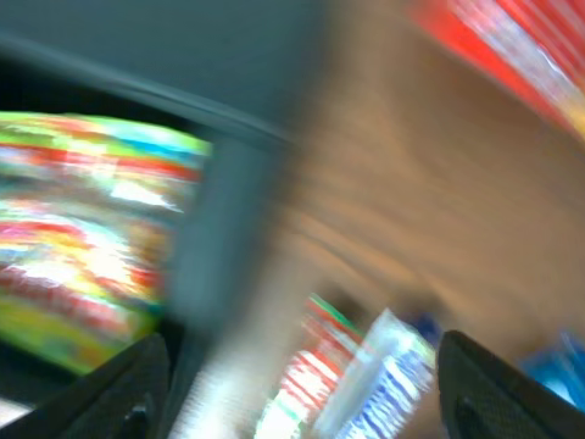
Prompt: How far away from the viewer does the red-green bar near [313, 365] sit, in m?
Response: 0.266m

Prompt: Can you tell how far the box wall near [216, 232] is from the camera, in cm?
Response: 28.1cm

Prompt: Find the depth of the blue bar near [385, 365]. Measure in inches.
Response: 10.5in

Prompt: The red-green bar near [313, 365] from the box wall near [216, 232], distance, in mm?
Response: 113mm

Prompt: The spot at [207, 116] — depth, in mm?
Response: 196mm

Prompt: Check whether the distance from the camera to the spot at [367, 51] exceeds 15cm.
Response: yes

